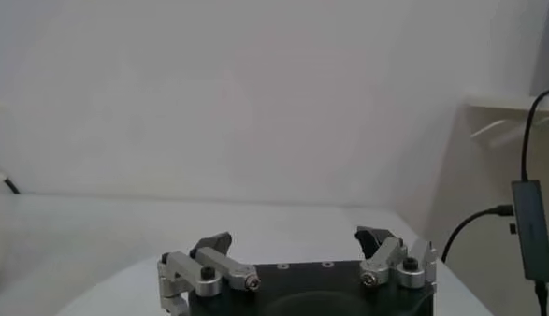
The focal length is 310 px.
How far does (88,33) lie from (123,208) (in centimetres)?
30.7

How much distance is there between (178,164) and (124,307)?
1.097 ft

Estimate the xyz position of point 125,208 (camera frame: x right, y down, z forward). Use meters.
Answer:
(-0.268, 0.090, 0.554)

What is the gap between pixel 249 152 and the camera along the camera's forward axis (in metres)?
0.568

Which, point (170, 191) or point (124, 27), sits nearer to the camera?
point (124, 27)

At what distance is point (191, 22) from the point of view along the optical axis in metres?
0.516

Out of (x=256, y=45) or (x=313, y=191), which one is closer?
(x=256, y=45)

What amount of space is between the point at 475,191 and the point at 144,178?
61.6cm

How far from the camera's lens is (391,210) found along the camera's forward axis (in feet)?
1.874

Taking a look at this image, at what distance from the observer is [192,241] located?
1.426 ft

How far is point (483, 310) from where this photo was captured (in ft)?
0.990

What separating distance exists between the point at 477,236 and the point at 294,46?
46.3 cm

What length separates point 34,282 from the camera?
33.2cm

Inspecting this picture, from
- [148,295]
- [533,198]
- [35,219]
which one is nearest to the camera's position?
[148,295]

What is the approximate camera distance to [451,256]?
1.853 ft

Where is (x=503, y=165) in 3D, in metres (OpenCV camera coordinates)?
(0.375, 0.013, 0.495)

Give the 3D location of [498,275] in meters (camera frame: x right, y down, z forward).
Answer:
(0.386, 0.203, 0.517)

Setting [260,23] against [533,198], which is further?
[260,23]

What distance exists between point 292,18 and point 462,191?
433 mm

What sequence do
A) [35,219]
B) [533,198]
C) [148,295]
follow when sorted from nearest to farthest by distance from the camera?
[148,295]
[533,198]
[35,219]

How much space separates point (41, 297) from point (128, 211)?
0.764ft

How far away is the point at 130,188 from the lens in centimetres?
59.3

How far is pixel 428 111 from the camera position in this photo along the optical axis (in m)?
0.536
